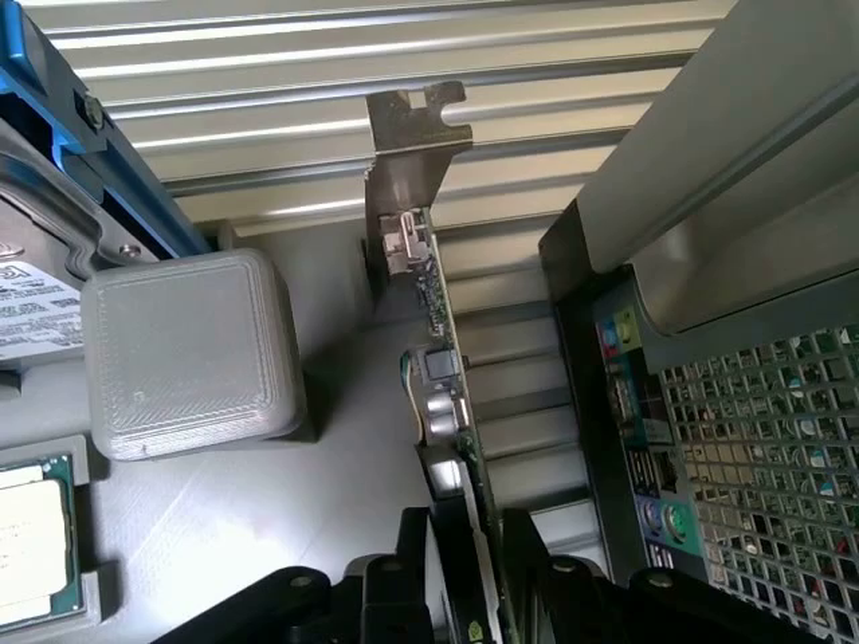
Does a 1 centimetre opening suffice to grasp the grey square block across its width? (yes/no)
No

Tell me the distance between the loose processor chip seen at (x=27, y=537) and the grey square block seen at (x=188, y=356). Measure in centimetres.
16.1 centimetres

